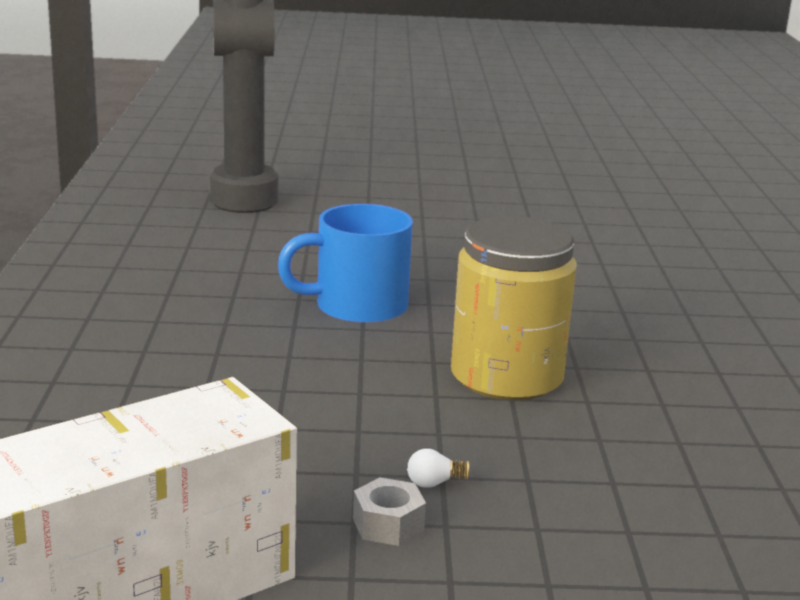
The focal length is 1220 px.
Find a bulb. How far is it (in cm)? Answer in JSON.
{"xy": [434, 468], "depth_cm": 77.0}
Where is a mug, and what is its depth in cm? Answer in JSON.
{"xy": [357, 262], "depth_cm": 99.1}
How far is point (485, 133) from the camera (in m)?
1.560
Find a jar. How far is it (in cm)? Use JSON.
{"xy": [513, 307], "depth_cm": 86.2}
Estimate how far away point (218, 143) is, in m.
1.465
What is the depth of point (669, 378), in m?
0.942
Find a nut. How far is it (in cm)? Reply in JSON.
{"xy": [389, 511], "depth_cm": 71.9}
